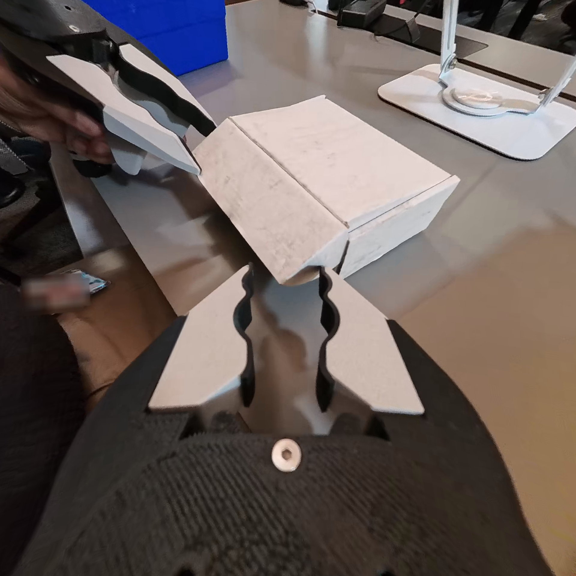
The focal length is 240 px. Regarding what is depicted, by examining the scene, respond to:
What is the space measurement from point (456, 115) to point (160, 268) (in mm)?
401

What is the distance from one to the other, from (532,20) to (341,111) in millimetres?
3999

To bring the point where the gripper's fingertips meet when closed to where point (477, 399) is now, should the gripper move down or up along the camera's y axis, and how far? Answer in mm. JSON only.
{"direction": "down", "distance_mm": 84}

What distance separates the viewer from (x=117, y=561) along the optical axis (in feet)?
0.123

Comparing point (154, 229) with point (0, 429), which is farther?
point (154, 229)

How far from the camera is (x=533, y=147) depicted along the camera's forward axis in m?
0.278

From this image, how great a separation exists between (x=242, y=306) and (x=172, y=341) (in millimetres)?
29

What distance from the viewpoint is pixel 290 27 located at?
1.626ft

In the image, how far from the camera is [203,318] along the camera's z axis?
0.092 meters

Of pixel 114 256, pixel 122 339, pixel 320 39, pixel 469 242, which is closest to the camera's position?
pixel 469 242

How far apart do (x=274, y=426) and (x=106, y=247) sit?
0.657 metres

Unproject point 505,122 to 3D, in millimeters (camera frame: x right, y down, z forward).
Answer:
(274, -208, 305)

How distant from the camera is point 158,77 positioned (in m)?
0.194

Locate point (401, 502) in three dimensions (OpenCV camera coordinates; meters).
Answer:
(0.021, 0.039, 0.044)

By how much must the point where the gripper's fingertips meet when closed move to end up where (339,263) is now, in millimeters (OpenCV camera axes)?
(34, -2, 7)

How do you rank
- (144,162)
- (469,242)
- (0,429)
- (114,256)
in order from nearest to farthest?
1. (0,429)
2. (469,242)
3. (144,162)
4. (114,256)

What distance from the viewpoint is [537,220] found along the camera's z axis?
22.6 centimetres

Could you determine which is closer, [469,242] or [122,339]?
[469,242]

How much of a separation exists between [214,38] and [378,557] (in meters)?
0.565

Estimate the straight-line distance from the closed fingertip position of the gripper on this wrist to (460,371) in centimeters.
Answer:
13.3

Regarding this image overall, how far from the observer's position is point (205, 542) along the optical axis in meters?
0.039

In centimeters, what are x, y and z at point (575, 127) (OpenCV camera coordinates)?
(35.8, -20.0, 30.1)

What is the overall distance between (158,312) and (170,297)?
0.101 metres

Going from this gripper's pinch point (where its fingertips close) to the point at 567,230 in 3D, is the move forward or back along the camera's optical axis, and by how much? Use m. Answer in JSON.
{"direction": "forward", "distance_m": 0.067}

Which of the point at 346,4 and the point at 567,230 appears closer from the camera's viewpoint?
the point at 567,230

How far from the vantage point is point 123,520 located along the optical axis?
4.1 cm

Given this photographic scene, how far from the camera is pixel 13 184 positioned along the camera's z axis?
125.1 centimetres
